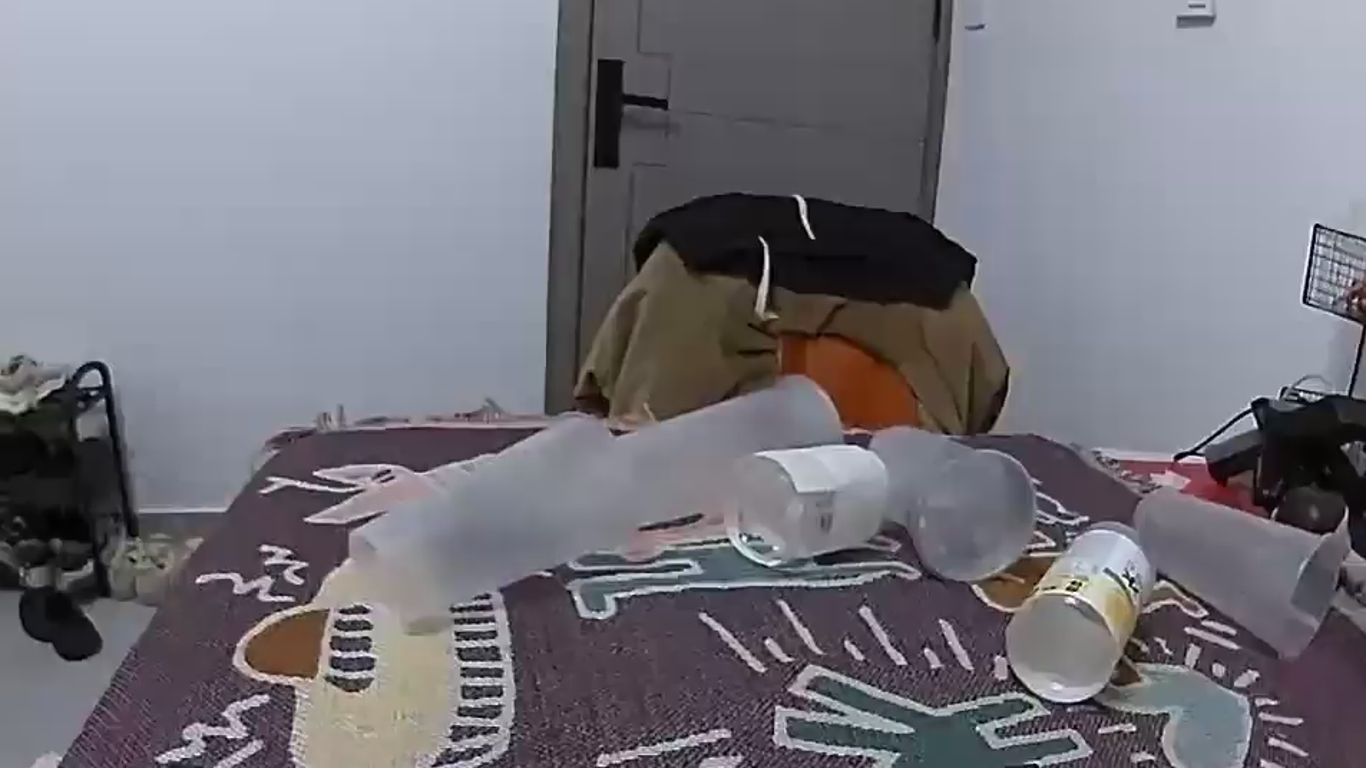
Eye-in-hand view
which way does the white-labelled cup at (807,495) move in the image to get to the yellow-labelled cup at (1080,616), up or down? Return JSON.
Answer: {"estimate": "down"}
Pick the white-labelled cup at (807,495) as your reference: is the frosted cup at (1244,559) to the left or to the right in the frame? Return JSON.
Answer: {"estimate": "right"}
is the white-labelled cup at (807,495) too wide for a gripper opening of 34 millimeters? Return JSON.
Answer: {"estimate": true}
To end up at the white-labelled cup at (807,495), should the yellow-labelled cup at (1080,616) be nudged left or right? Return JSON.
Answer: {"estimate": "left"}
